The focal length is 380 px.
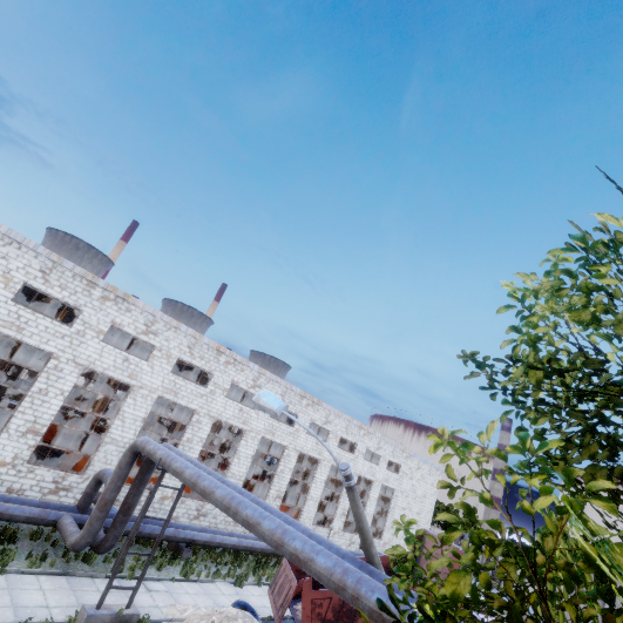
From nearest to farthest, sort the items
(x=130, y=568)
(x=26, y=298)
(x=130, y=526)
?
(x=130, y=568) < (x=130, y=526) < (x=26, y=298)

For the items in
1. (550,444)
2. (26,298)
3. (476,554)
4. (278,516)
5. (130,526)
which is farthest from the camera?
(26,298)

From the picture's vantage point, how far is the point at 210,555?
21.7 m

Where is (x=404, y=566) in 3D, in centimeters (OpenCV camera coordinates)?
(81, 222, 334)

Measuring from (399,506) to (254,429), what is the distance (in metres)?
23.7

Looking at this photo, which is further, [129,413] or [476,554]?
[129,413]

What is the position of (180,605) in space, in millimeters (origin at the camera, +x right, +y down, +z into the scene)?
(-5197, 11685, 15461)

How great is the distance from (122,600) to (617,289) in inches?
724

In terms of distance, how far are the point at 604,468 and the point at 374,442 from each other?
125 feet

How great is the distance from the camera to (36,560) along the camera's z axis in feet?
47.2

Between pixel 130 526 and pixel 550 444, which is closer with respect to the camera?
pixel 550 444

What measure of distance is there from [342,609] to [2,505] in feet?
44.1

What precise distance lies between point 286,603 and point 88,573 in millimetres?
7813

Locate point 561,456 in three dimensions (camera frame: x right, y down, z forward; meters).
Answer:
(2.43, 1.41, 3.64)

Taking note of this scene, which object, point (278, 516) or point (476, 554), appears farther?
point (278, 516)

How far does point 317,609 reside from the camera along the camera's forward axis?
13.8 meters

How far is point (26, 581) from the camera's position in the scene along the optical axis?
13283 millimetres

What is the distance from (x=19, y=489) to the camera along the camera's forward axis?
61.7ft

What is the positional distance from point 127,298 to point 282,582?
16.1m

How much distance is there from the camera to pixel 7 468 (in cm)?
1845

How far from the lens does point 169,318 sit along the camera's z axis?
23.5m

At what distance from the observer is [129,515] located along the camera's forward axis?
15415 millimetres

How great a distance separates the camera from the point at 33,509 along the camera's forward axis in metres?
15.7
